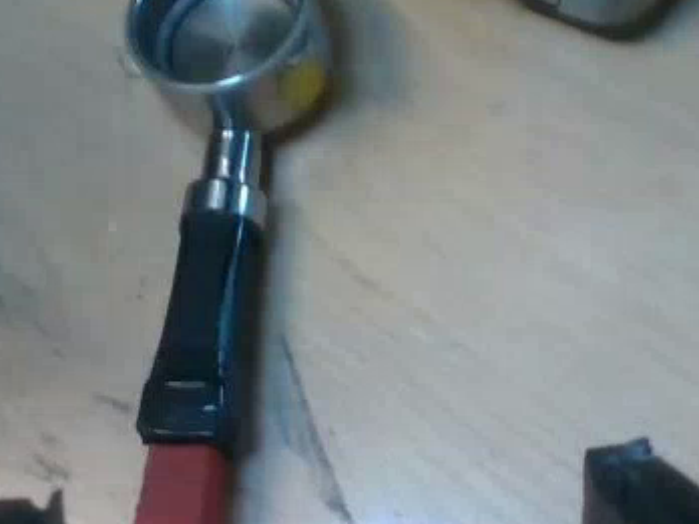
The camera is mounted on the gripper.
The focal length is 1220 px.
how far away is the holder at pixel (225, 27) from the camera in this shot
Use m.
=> 0.393 metres
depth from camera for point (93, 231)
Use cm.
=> 39.6 centimetres
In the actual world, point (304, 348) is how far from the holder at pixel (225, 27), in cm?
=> 10.7 centimetres
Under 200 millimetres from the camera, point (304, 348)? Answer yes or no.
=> No
